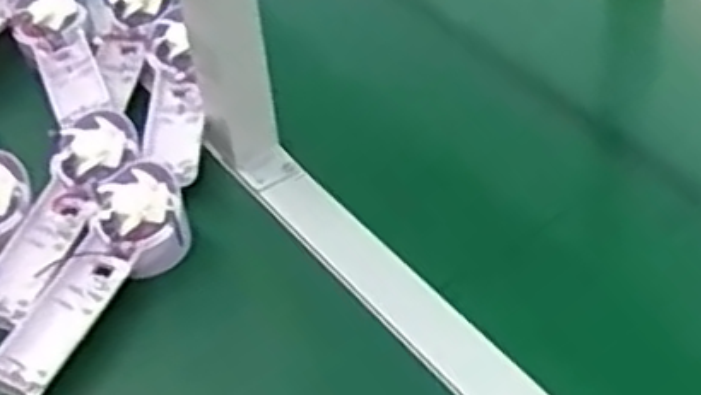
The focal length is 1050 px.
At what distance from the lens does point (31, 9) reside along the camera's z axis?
862mm

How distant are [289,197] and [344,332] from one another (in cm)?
13.9

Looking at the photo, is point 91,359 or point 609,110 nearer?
point 91,359

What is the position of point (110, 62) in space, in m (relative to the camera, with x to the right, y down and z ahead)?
(-0.194, -0.109, 0.841)

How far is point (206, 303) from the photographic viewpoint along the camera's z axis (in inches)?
27.02

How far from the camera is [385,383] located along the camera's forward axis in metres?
0.660

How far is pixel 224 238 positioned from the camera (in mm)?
712

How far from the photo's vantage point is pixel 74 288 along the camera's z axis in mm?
679

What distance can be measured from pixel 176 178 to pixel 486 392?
0.845ft

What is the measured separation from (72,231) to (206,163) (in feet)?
0.366

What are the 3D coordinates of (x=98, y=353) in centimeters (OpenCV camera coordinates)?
(-16.2, 10.0, 67.0)

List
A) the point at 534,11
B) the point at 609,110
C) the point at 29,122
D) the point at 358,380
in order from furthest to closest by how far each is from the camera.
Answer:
the point at 534,11 → the point at 609,110 → the point at 29,122 → the point at 358,380

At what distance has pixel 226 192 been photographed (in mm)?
742

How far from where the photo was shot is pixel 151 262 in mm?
695

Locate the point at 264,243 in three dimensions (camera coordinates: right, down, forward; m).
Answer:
(-0.058, 0.031, 0.699)

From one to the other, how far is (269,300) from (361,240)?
0.092 meters

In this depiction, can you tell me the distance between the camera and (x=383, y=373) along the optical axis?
66.1 centimetres

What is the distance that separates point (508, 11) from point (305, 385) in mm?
832

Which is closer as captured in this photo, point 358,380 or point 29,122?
point 358,380

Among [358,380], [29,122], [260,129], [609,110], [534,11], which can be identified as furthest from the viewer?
[534,11]

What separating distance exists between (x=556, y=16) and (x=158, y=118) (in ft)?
2.325

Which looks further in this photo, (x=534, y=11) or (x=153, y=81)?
(x=534, y=11)

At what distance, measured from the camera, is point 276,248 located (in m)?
0.693
